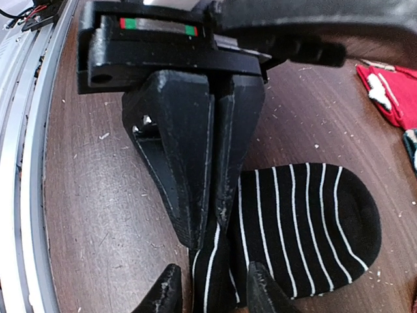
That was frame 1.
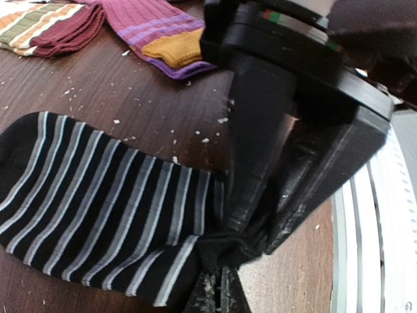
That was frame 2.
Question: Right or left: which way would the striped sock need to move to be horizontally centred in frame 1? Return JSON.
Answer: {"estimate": "left"}

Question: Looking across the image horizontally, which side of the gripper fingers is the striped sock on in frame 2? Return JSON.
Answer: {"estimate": "left"}

